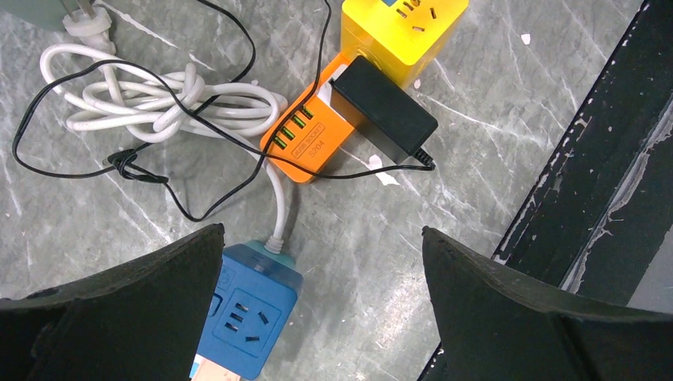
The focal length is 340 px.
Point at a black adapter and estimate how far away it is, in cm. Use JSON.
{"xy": [372, 103], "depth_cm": 22.3}
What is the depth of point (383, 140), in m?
0.240
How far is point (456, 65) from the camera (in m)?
0.301
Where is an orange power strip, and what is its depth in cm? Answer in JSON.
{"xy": [316, 130], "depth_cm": 26.7}
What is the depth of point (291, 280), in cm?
22.4
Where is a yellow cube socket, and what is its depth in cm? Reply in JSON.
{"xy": [396, 32], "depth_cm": 20.9}
